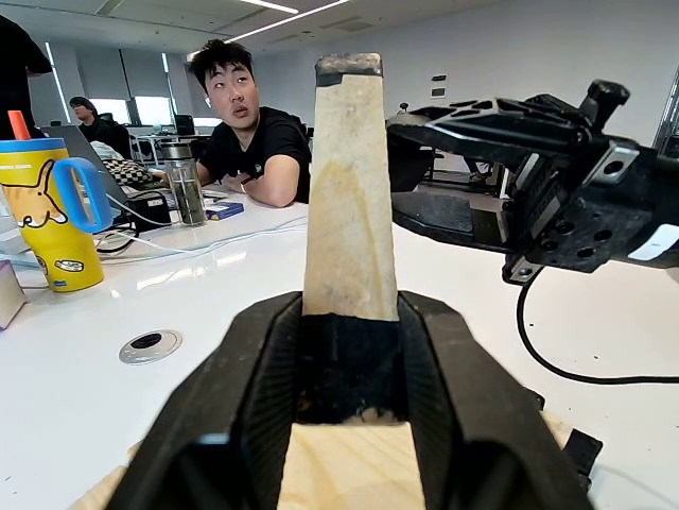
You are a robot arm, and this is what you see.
What is the direct line distance between the leg near 348,191 and the point at 352,143 in cm? Answer in a sentence.
Answer: In the real scene, the leg near 348,191 and the point at 352,143 are separated by 1.8 cm, point to point.
Measure how far the point at 207,226 and the point at 627,486 are from each other. Give it in cm. Answer in a sentence.
Answer: From the point at 207,226 to the point at 627,486 it is 79.9 cm.
From the camera's viewpoint, is the point at 187,232 closer in than the leg near 348,191? Write 1 for yes and 0 for no.
Answer: 0
Which of the point at 352,143 and the point at 506,278 is at the greater distance from the camera? Answer in a sentence.
Answer: Of the point at 352,143 and the point at 506,278, the camera is farther from the point at 506,278.
What distance separates the point at 134,431 from the camera in cm? Tell me briefly.
Answer: The depth of the point at 134,431 is 24.6 cm.
Note to self: check how much farther the point at 627,486 is from the camera than the point at 367,125. Give it in cm. Answer in a sentence.
Answer: The distance from the camera to the point at 627,486 exceeds that to the point at 367,125 by 9.2 cm.
camera to the point at 207,226 distance pls
Give it in cm. Answer in a sentence.
Answer: The estimated depth of the point at 207,226 from the camera is 76.2 cm.
